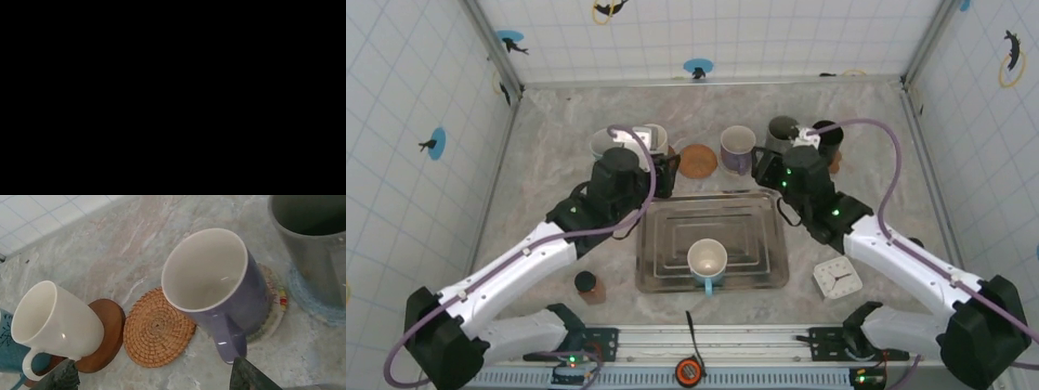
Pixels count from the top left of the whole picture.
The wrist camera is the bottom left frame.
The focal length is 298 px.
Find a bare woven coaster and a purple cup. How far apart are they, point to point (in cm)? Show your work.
Bare woven coaster: pixel (159, 327), depth ≈ 37.6 cm
Purple cup: pixel (221, 284), depth ≈ 34.7 cm
Offset across the image ≈ 9.0 cm
Depth offset = 37.6 - 34.7 = 2.9 cm
Straight-line distance = √(offset across the image² + depth offset²) = √(9.0² + 2.9²) = 9.5 cm
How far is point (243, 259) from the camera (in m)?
0.281
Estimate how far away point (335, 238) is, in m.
0.186
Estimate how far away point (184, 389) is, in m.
0.322
